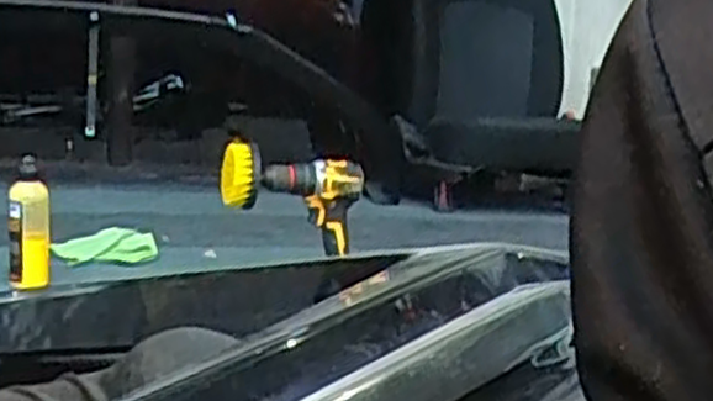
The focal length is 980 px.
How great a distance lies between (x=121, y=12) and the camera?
223.5 cm

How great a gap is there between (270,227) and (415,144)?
64.9 cm

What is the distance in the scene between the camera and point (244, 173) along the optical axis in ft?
4.443

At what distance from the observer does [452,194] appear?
98.40 inches

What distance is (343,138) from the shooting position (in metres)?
2.608

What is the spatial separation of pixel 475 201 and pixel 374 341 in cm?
225.1

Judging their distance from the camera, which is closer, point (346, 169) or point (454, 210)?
point (346, 169)

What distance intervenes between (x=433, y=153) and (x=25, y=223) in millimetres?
1236

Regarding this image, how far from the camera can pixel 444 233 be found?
235.1 cm

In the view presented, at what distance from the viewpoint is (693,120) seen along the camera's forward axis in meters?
0.213

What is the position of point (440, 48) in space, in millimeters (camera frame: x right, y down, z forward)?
(222, -399, 2574)

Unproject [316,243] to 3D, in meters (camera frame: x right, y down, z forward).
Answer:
(-0.081, 0.087, 1.963)

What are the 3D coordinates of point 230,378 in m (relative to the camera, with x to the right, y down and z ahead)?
(-0.035, 0.050, 0.271)

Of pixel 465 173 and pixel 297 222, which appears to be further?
pixel 465 173

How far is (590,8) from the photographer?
2.819 metres

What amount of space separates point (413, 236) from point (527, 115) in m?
0.587

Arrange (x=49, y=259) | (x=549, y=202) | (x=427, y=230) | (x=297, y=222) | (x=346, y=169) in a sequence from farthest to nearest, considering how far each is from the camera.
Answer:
(x=549, y=202) → (x=427, y=230) → (x=297, y=222) → (x=49, y=259) → (x=346, y=169)

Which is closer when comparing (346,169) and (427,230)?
(346,169)

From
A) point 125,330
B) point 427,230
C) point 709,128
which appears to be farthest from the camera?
point 427,230

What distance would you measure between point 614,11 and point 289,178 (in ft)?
5.788

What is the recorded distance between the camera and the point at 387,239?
86.61 inches

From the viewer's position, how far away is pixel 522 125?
8.641 feet

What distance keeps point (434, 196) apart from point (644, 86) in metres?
2.252
